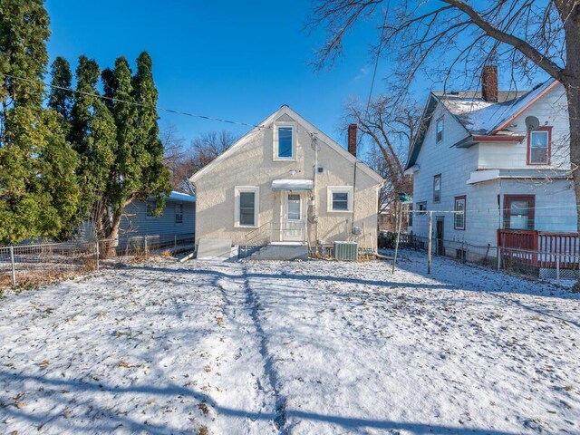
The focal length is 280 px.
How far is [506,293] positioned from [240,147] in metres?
10.5

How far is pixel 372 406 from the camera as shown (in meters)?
2.68

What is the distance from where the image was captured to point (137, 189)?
36.6ft

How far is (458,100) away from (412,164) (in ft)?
17.2

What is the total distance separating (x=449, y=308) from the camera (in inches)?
222

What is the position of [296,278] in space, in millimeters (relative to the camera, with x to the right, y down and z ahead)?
(197, 1772, 8117)

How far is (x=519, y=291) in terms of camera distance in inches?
290

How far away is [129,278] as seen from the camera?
793 centimetres

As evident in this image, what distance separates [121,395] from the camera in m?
2.81

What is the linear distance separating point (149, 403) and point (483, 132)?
14.3 meters

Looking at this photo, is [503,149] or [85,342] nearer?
[85,342]

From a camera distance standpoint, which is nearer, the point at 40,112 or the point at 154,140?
the point at 40,112

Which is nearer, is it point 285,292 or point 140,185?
point 285,292

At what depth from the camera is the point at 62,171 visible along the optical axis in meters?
8.41

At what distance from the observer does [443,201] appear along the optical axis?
49.9ft

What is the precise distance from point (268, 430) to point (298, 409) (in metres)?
0.35

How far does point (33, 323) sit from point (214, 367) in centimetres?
357

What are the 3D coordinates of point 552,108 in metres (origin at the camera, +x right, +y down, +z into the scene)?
(10.60, -4.41, 11.32)

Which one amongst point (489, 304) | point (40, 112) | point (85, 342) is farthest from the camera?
point (40, 112)

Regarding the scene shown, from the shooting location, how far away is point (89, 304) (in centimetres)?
561

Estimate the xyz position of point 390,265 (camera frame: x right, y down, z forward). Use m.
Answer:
(3.85, 1.83, 10.79)

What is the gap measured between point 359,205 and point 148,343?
9.73 metres

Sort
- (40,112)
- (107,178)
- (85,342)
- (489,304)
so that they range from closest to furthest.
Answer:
(85,342), (489,304), (40,112), (107,178)
